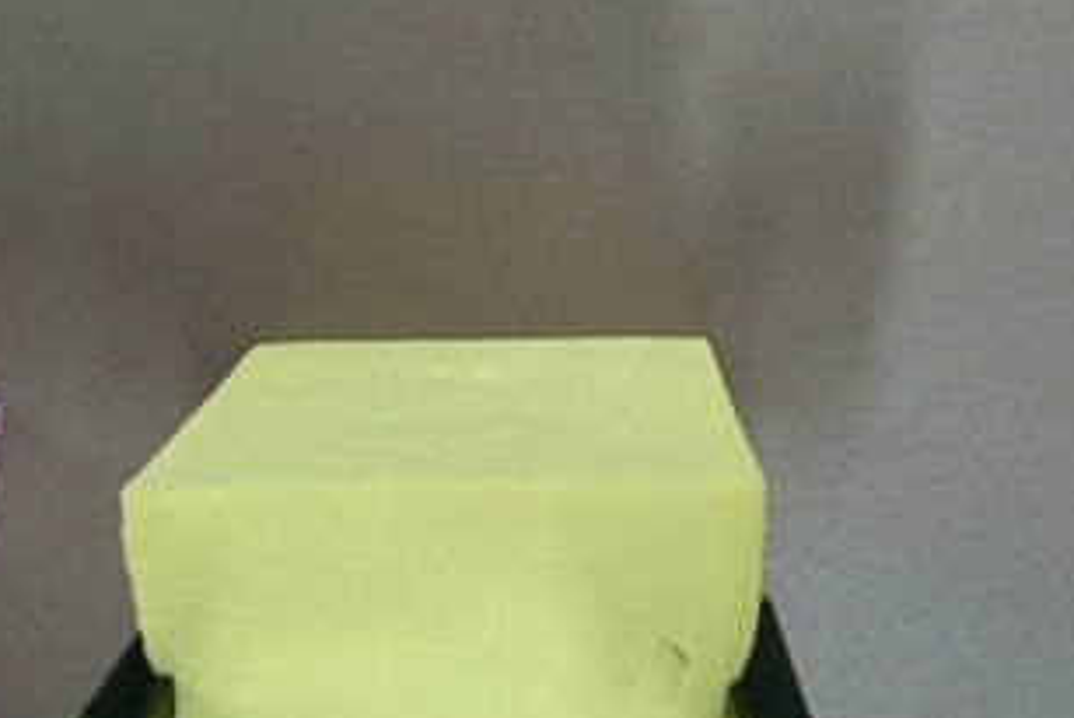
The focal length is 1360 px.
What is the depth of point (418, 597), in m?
0.133
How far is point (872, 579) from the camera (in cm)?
18.9
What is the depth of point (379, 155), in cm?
18.3
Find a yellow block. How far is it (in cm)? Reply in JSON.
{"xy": [449, 583], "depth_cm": 13.3}
